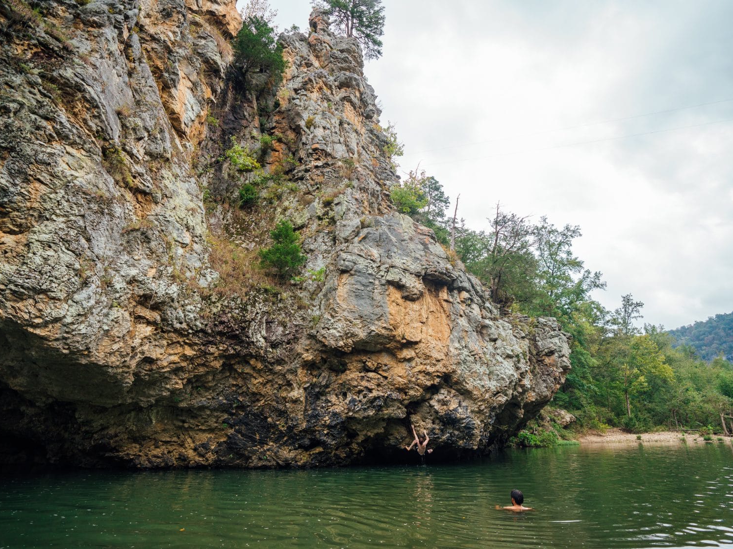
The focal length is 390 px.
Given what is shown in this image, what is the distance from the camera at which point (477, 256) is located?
32398 millimetres

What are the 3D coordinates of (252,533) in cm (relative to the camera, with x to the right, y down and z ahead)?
(-178, 404, 616)

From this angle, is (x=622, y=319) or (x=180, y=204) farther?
(x=622, y=319)

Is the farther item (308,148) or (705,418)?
(705,418)

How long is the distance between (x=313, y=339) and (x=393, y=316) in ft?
10.2

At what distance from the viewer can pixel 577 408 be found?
3561cm

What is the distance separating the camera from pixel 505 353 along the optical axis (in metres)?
18.9

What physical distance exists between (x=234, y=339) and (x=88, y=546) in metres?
8.31

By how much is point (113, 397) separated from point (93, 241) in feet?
15.2

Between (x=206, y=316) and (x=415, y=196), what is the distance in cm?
1649

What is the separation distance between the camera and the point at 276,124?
22832 millimetres

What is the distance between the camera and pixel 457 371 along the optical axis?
15856 mm

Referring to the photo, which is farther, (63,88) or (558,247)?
(558,247)

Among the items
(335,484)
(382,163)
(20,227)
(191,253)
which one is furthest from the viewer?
(382,163)

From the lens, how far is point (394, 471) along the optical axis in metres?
14.2

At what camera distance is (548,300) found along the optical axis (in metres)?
33.0

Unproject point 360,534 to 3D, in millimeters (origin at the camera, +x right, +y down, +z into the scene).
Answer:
(-99, 4130, 6278)

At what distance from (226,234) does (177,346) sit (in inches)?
261

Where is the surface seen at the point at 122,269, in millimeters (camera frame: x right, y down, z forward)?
(-6995, -142, 11350)

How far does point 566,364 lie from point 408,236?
13558 millimetres

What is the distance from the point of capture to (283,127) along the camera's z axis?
2264 centimetres

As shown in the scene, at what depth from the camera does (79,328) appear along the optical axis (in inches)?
387

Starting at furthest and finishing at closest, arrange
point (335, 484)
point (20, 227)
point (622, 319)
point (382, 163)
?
point (622, 319)
point (382, 163)
point (335, 484)
point (20, 227)
